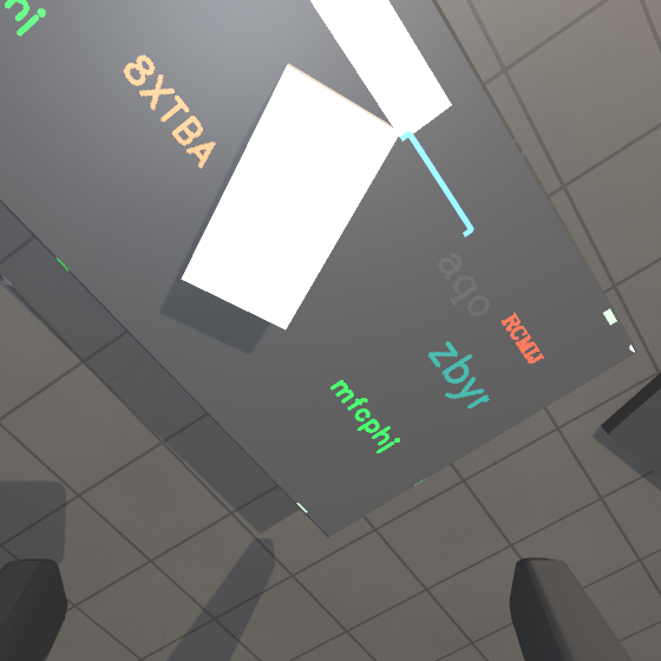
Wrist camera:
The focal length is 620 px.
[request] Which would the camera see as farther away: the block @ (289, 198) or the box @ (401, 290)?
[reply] the box
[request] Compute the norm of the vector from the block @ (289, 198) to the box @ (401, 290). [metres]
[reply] 0.036 metres
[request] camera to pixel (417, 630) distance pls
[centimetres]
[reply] 23.0 centimetres
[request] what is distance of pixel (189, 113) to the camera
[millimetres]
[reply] 112 millimetres
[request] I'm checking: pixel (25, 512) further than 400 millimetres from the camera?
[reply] no
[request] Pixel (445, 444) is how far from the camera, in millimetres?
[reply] 145 millimetres
